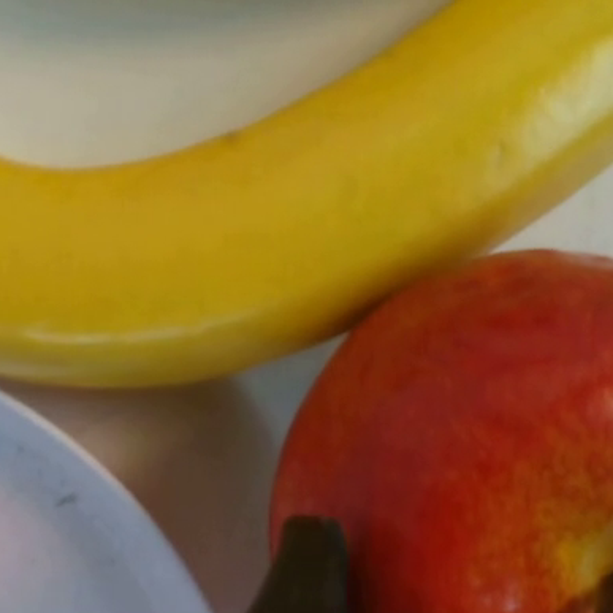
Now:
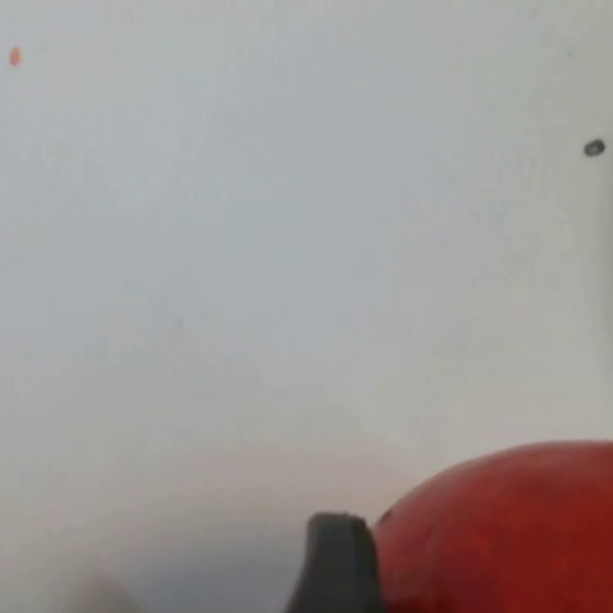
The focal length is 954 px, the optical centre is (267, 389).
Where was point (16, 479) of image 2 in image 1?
out of view
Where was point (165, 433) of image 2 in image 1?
out of view
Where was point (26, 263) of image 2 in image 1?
out of view
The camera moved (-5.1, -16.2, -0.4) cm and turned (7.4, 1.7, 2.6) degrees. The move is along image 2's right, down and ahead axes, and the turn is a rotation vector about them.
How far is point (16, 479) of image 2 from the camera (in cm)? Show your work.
In image 1: out of view, so can't triangulate
Depth by eye ~ 19.6 cm
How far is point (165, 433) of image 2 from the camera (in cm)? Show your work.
In image 1: out of view, so can't triangulate
Depth by eye ~ 19.5 cm
